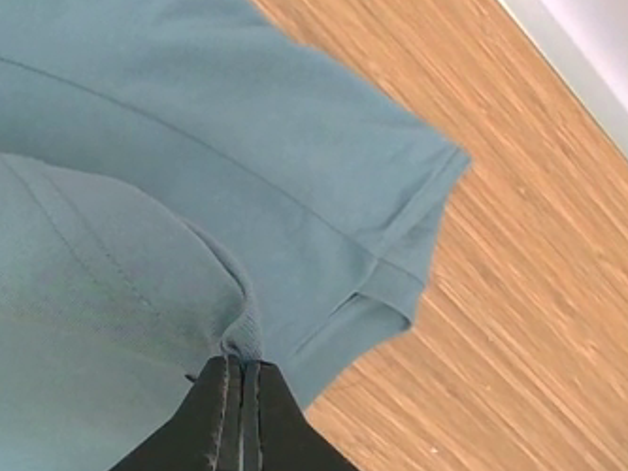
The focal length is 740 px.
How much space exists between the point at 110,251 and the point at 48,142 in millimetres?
122

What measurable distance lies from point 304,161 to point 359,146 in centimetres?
2.7

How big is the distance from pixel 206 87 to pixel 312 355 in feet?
0.44

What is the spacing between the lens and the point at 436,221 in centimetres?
38.4

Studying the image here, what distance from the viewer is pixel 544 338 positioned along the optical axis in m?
0.42

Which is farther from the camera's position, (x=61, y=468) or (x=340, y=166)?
(x=340, y=166)

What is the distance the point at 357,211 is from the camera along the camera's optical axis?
13.94 inches

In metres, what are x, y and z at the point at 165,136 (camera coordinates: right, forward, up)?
(-0.067, 0.329, 0.044)

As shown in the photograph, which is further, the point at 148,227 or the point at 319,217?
the point at 319,217

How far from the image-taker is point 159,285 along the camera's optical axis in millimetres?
201

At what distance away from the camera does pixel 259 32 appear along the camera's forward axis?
35.2cm

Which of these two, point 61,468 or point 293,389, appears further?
point 293,389

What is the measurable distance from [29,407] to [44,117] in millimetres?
123

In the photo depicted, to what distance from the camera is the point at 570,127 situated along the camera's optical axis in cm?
43.9

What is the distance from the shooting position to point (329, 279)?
35.7 cm

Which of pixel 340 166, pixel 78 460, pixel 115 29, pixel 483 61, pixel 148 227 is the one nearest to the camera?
pixel 148 227

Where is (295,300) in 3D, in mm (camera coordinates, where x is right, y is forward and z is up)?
(-9, 351, -31)

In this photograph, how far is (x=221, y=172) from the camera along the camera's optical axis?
0.34 meters

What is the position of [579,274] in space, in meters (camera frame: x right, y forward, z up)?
(0.152, 0.436, -0.023)

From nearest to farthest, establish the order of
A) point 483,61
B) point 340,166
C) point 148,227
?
point 148,227 → point 340,166 → point 483,61

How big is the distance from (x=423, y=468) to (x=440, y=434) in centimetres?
2.0

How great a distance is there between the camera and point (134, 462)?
0.290 feet

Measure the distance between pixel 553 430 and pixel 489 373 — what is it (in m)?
0.06
